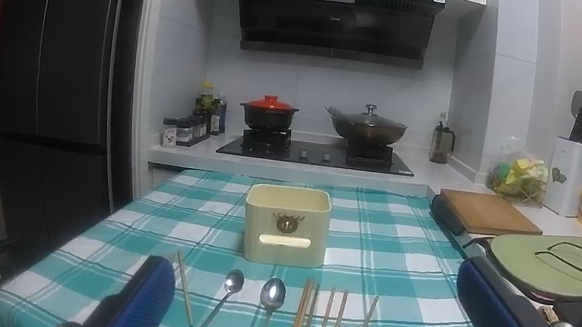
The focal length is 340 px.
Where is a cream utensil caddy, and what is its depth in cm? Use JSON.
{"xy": [287, 219], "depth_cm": 62.8}
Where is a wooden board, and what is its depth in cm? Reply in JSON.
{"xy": [492, 214], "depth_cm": 82.2}
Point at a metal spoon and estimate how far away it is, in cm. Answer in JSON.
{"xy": [235, 277], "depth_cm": 55.8}
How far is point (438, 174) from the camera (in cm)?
131.5
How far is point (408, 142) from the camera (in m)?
1.719
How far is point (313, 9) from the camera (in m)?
1.442
